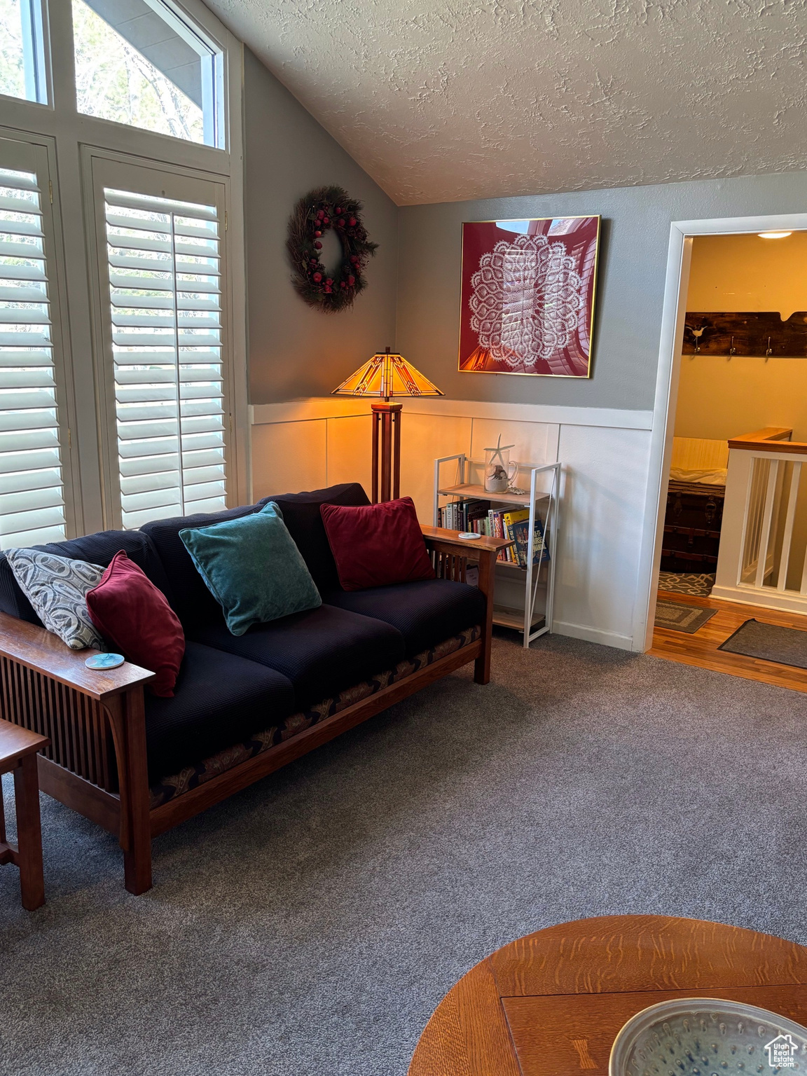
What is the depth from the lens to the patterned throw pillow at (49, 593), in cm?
246.3
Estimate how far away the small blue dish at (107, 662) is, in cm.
220.5
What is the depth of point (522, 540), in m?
4.234
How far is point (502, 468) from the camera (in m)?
4.398
